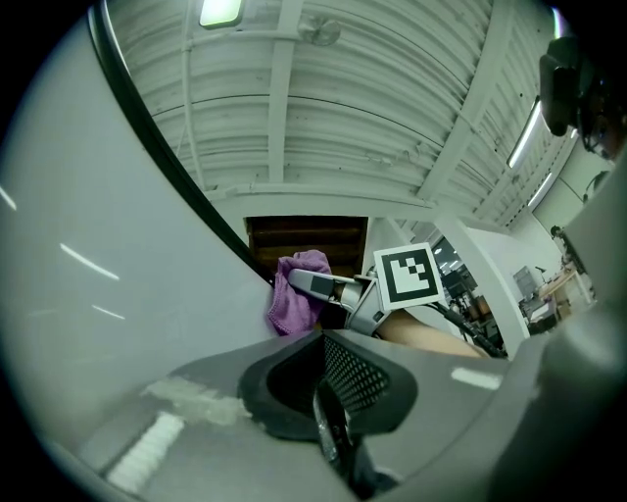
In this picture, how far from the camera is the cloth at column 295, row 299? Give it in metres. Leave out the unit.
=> 0.188
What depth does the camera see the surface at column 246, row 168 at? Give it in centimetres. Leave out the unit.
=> 105.2
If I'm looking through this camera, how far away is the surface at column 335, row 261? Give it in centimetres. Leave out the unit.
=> 172.7
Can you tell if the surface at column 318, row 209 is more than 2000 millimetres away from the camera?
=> No
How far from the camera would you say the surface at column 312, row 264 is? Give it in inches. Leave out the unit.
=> 8.5
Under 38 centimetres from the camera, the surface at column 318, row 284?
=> Yes
